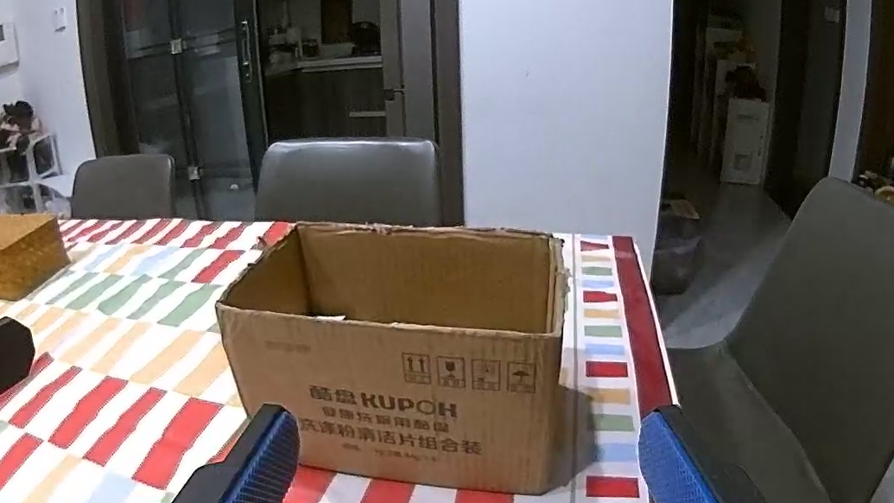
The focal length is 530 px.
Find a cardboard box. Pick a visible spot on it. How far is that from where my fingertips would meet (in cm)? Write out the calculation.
Where the fingertips would meet: at (473, 408), depth ≈ 12.9 cm
Cardboard box: at (410, 352), depth ≈ 31.5 cm
Ahead = object depth − fingertip depth = 31.5 − 12.9 = 18.6 cm
Right of the fingertips ≈ -3.6 cm
Down from the fingertips ≈ 1.7 cm
Straight-line distance = √(ahead² + right² + down²) = √(18.6² + (-3.6)² + 1.7²) = 19.0 cm
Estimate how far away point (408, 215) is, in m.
0.93
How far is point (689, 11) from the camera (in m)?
3.57
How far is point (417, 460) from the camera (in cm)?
36.2
